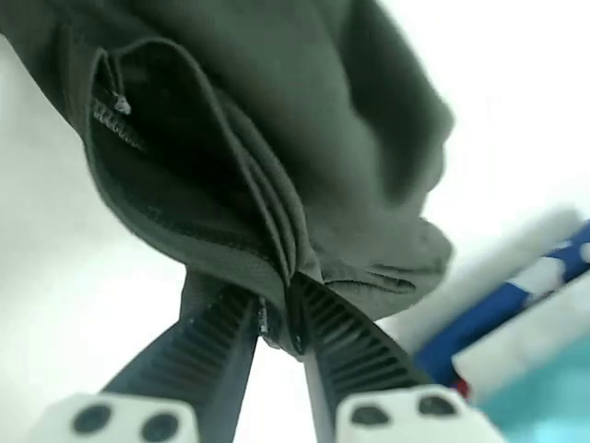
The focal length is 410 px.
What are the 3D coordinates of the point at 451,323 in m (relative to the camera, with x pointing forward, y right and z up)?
(0.211, 0.074, -0.051)

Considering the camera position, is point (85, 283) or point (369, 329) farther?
point (85, 283)

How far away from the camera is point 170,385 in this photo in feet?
0.274

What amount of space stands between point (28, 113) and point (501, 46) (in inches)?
8.06

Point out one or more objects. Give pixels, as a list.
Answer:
- shirt (250, 130)

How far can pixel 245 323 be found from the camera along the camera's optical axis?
108 millimetres

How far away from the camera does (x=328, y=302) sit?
0.383 ft

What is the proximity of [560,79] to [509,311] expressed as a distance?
0.364ft

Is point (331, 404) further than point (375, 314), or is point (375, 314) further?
point (375, 314)

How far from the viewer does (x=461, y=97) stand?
7.49 inches

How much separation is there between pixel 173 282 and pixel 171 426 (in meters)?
0.131

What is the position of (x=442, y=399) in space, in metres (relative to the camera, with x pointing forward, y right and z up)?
(0.077, 0.025, -0.033)

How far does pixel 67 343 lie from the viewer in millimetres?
196

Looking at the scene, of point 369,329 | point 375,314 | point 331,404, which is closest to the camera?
point 331,404

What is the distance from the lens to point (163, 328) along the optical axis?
0.656ft

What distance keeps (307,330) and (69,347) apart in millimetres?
146

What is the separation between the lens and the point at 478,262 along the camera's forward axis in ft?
0.695

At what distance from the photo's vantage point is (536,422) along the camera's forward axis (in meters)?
0.151
